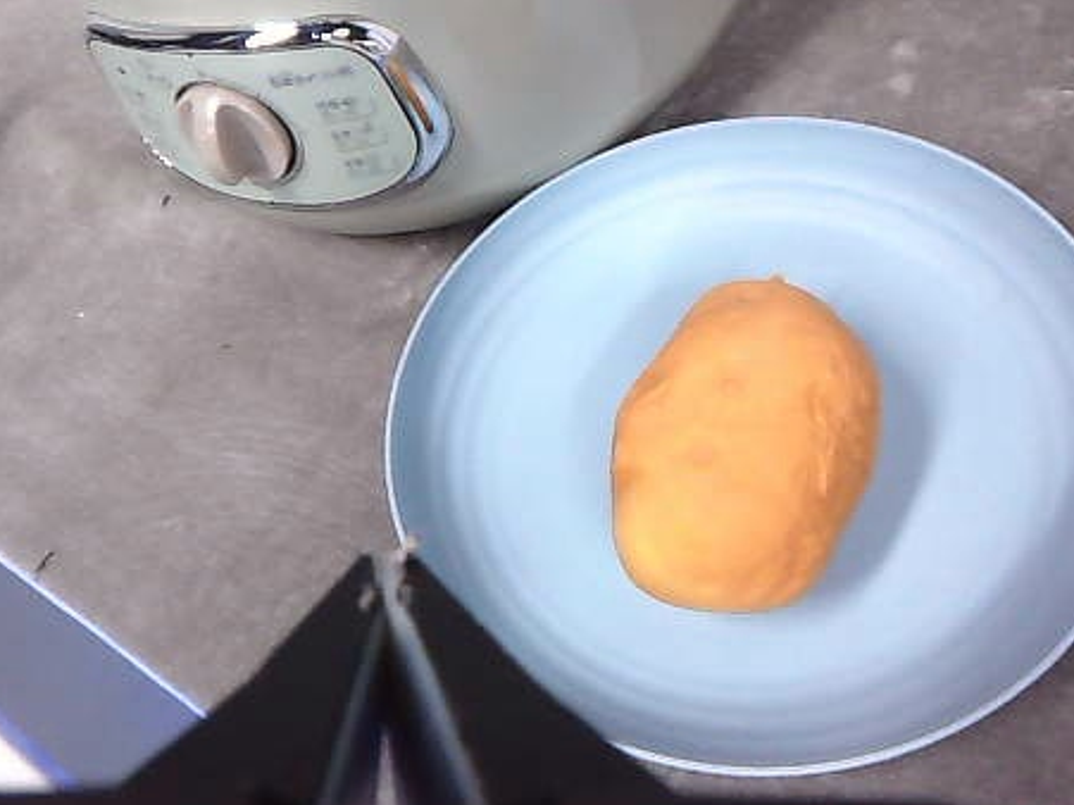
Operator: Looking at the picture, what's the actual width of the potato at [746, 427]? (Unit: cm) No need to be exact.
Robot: About 6cm.
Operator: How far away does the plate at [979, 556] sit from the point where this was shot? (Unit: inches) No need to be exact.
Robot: About 11in.
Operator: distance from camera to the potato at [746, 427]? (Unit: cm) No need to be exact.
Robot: About 26cm.
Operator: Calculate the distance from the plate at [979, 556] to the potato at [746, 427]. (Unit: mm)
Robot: About 78mm.
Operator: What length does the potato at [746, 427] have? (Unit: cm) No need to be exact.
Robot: About 9cm.
